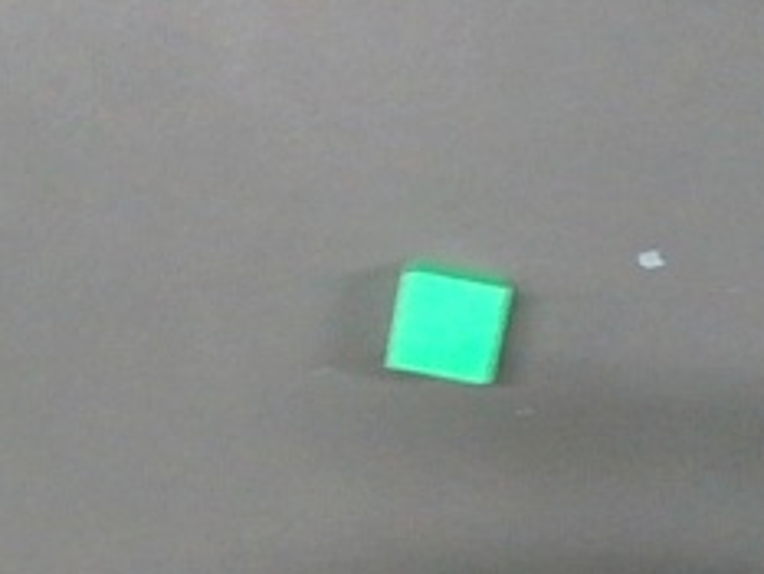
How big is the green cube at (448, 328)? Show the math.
True size ≈ 4.0 cm
Edge pixels: (439, 379), (459, 269)
Size in pixels = √((459 − 439)² + (379 − 269)²) = 112 px
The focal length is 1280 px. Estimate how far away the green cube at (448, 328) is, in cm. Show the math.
Distance = focal length × true size / size in pixels = 1280 × 4.0 / 112 = 45.7 cm
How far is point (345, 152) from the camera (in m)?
0.470
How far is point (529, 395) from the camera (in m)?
0.483
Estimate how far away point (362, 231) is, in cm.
47.5
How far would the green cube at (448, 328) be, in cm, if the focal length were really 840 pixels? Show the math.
Distance = focal length × true size / size in pixels = 840 × 4.0 / 112 = 30.0 cm
